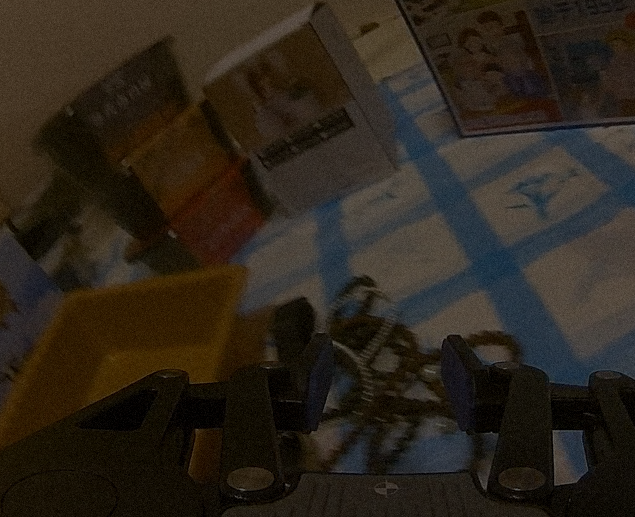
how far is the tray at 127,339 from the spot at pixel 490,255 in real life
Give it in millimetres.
337
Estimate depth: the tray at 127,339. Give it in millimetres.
420
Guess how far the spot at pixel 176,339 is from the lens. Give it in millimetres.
409
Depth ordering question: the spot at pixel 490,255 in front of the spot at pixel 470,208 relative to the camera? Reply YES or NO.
YES.
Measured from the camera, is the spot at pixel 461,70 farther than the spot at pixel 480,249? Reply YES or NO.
YES.
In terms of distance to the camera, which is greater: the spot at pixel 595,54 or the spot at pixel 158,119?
spot at pixel 158,119
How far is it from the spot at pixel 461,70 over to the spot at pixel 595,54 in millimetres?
129
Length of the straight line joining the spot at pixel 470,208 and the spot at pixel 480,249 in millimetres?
53
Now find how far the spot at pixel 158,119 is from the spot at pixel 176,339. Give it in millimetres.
234
